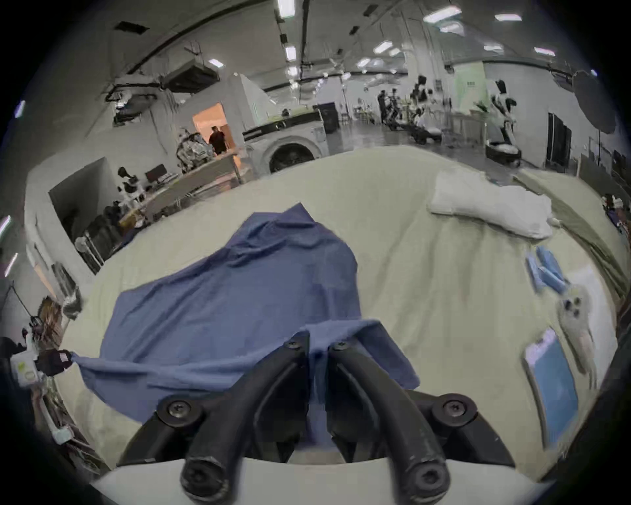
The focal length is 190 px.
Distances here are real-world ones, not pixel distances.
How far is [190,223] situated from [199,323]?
0.54 metres

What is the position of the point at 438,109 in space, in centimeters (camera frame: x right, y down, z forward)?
(247.5, -287.7, 246.0)

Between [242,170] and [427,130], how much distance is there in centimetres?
347.4

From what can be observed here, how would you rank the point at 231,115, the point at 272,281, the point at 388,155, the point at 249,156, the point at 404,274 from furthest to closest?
1. the point at 231,115
2. the point at 249,156
3. the point at 388,155
4. the point at 272,281
5. the point at 404,274

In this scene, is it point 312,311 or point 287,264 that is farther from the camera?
point 287,264

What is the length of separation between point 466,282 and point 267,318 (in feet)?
0.88

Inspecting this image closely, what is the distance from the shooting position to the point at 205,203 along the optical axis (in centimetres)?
77.7

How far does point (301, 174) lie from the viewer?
694mm

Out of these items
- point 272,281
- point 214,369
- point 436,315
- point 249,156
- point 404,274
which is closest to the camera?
point 214,369

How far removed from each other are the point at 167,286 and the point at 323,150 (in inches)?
48.25

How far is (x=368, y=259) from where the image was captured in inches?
10.79

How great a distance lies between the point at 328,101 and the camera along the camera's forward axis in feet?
16.90

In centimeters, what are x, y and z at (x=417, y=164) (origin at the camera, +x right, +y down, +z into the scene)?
(36.1, -31.2, 54.6)

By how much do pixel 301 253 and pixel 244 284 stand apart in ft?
0.36

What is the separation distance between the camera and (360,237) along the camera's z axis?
1.039 feet

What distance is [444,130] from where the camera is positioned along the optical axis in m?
2.81

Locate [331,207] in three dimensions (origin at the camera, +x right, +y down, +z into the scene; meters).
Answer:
(0.038, -0.105, 0.423)

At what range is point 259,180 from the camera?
0.79 metres

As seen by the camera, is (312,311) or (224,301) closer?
(312,311)

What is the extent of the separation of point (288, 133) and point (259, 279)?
117.2 cm

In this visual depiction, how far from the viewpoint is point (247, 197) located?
0.65m

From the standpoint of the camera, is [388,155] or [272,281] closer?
[272,281]

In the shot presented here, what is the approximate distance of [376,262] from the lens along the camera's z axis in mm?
266
